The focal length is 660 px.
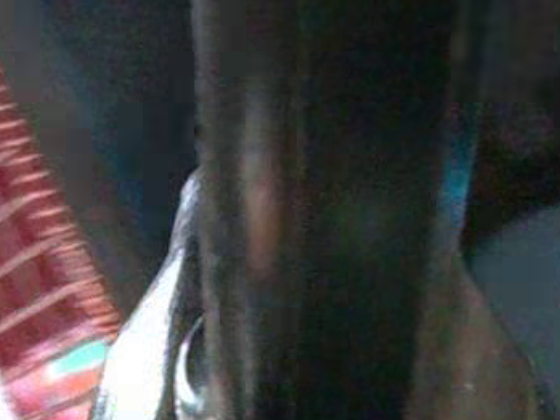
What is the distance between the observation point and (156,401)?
63 millimetres

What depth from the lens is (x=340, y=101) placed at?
0.179ft

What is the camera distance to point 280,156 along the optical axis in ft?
0.187

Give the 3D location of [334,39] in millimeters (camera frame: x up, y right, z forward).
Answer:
(14, 4, 53)

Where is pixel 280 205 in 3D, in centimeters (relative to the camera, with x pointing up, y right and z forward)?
(0.0, 0.0, 5.8)

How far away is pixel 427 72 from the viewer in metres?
0.054

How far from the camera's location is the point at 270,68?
0.179ft

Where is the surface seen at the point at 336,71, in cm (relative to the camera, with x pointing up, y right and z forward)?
(1.2, 0.5, 5.4)

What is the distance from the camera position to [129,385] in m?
0.065

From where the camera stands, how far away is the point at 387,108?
55 mm

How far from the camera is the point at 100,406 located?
65 mm

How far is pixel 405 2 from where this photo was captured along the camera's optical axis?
5.1cm
